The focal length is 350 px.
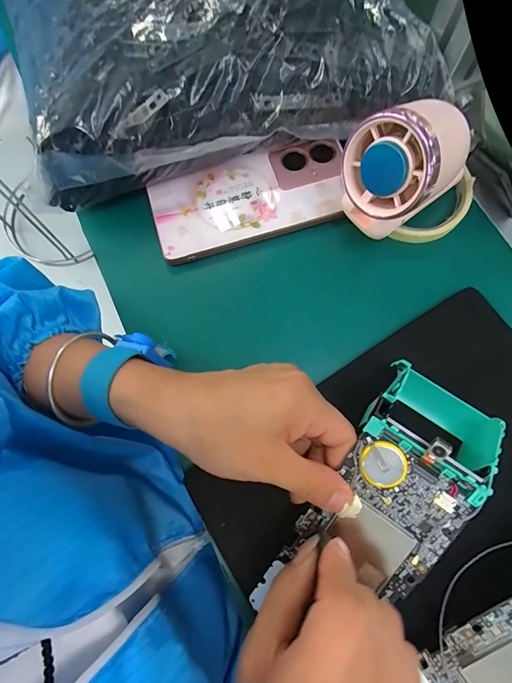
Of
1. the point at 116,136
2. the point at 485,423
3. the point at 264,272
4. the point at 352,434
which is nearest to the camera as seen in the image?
the point at 352,434

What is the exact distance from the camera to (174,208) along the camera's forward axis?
28.0 cm

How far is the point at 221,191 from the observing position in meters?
0.28

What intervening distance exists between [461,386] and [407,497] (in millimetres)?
92

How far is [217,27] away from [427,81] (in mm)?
154

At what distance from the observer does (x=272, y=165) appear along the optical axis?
293 mm

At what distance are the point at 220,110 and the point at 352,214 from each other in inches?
4.60

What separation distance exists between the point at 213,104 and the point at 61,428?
235mm

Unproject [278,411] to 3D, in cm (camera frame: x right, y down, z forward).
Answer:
(1.1, 3.4, 17.2)

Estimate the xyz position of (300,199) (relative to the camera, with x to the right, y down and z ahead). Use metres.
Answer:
(0.035, -0.112, 0.280)

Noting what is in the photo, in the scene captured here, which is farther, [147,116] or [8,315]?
[147,116]

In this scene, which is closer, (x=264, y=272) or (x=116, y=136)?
(x=116, y=136)

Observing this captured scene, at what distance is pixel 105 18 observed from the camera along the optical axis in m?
0.23

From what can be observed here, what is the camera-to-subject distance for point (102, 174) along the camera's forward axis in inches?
9.82

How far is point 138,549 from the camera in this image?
188mm

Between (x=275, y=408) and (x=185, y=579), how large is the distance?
0.19 meters

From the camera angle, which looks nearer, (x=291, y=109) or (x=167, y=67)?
(x=167, y=67)

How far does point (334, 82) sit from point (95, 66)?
16.2 cm

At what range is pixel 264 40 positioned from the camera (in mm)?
234

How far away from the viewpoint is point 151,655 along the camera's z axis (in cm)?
16.3

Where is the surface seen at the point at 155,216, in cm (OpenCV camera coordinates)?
(-7.9, -9.8, 27.8)

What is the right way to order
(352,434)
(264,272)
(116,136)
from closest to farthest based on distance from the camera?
(352,434) < (116,136) < (264,272)

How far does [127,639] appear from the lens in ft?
0.51
